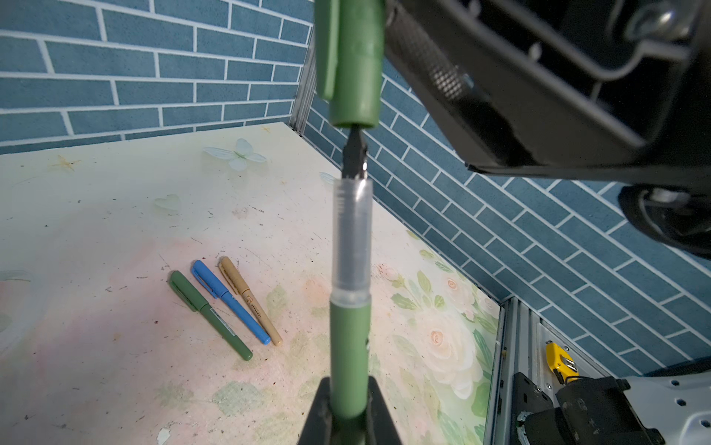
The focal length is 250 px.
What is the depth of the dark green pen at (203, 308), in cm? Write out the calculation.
Real span: about 13.4 cm
Endpoints: (170, 274), (250, 358)
Apparent span = sqrt((250 - 170)^2 + (358 - 274)^2) = 116 px
Depth = focal length * real span / apparent span = 250 * 13.4 / 116 = 28.9 cm
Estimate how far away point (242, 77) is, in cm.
50.7
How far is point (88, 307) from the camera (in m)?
0.256
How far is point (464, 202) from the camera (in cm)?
57.4
